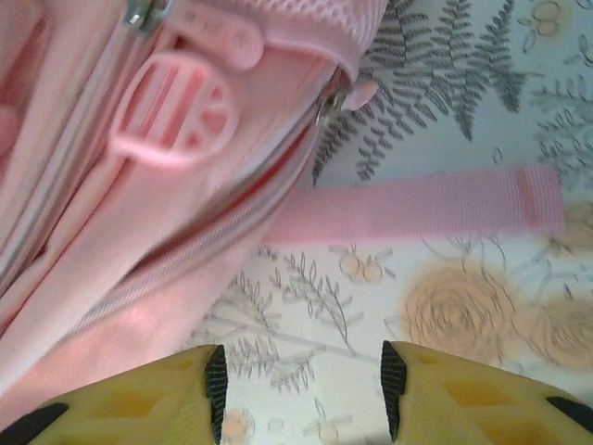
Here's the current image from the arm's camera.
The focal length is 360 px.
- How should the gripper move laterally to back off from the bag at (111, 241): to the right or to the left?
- Right.
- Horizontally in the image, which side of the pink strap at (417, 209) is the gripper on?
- Left.
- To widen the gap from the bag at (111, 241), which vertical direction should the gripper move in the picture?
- Down.
